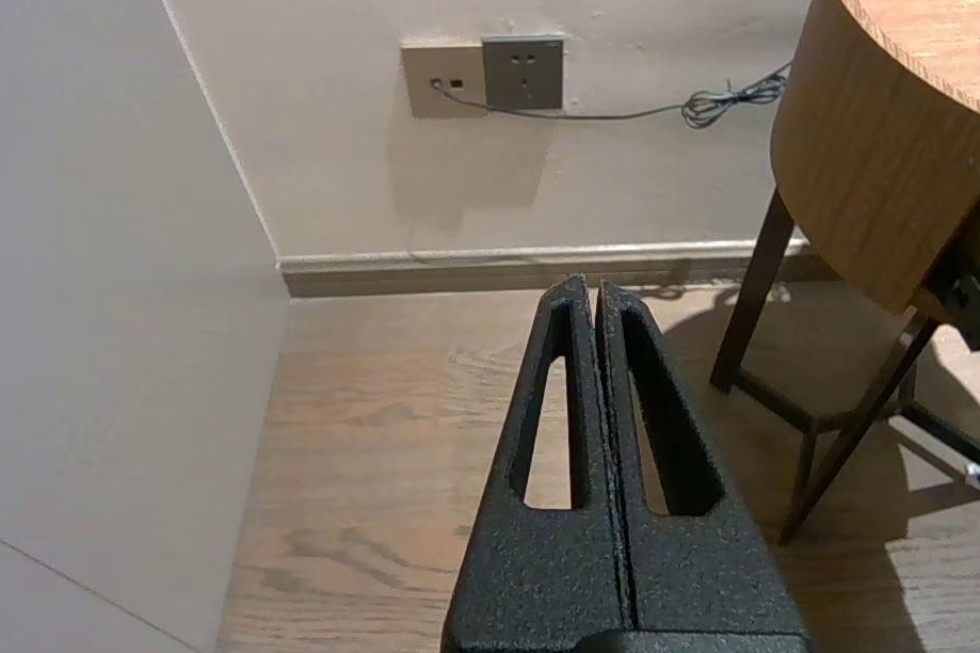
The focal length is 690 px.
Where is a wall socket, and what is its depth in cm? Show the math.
Position in the image: (503, 73)
Edges: (407, 83), (562, 69)
Size in pixels = √((562 − 407)² + (83 − 69)²) = 156 px
Real size ≈ 17.3 cm
Distance = focal length × real size ÷ size in pixels = 690 × 17.3 ÷ 156 = 76.5 cm
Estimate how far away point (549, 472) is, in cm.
88.2
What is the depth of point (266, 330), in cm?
92.7
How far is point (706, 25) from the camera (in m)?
0.728
